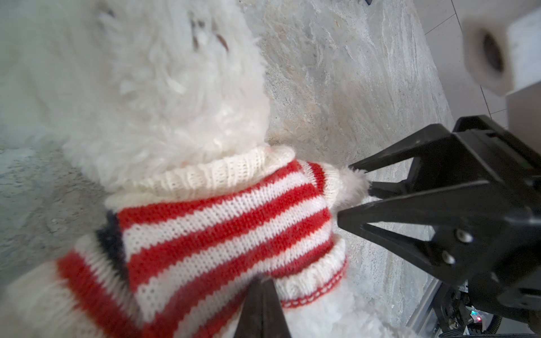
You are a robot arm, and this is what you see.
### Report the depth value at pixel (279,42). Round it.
22 cm.

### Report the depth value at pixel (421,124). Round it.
37 cm.

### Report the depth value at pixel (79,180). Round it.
12 cm.

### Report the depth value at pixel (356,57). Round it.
30 cm.

